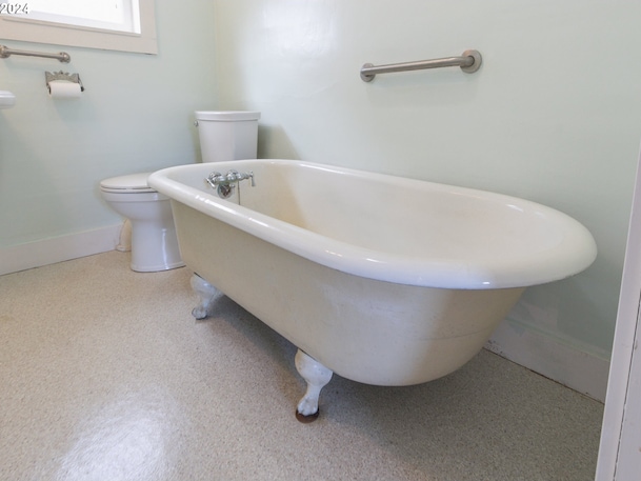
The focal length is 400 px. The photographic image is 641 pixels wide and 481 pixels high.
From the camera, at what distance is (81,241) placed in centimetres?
213

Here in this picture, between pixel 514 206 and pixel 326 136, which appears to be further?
pixel 326 136

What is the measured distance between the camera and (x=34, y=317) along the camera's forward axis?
1.55m

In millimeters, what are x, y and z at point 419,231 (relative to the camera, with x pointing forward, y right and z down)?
(1345, 334, -32)

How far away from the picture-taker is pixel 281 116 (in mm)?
2078

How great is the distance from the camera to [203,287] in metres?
1.53

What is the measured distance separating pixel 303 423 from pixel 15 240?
1.75 m

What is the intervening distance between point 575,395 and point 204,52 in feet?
8.04

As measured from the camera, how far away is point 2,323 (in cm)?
150

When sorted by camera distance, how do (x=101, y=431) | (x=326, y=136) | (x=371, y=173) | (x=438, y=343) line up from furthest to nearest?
(x=326, y=136) > (x=371, y=173) > (x=101, y=431) > (x=438, y=343)

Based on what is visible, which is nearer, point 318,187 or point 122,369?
point 122,369

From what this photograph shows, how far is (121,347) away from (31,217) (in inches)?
41.3

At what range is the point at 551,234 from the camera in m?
0.90

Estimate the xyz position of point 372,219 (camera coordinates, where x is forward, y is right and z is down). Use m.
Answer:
(1.50, 0.19, -0.08)

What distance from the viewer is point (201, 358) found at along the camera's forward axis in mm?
1325

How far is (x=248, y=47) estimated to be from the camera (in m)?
2.19

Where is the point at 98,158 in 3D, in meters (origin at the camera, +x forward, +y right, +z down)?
(2.09, -1.16, -0.43)

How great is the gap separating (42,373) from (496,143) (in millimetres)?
1589

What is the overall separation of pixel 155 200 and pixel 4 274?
84cm

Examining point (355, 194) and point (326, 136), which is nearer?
point (355, 194)

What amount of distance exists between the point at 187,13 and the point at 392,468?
243 cm

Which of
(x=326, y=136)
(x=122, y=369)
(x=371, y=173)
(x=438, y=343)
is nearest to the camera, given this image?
(x=438, y=343)

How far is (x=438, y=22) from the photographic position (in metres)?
1.34
